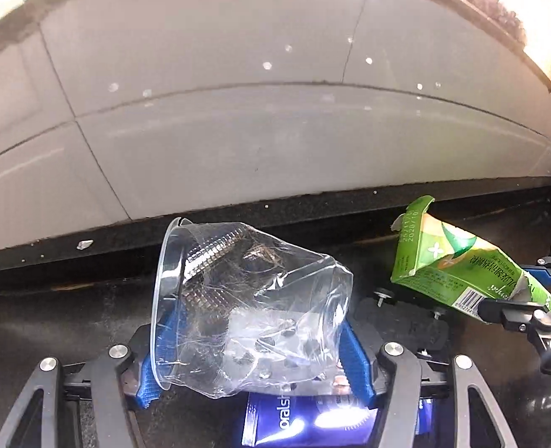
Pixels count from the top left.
Pixel <183, 90> has a depth from the camera of 8.1 centimetres.
Pixel <165, 425> has a depth from the camera of 10.6 centimetres.
Pixel <209, 141> has a depth from the camera of 10.6 centimetres.
Pixel <374, 349> has a depth from the camera of 7.8 centimetres.
Pixel <326, 72> has a depth from the camera of 8.9 centimetres.
Pixel <226, 412> has a depth from the camera of 11.7 centimetres.
Pixel <222, 93> is at a depth of 8.7 centimetres.
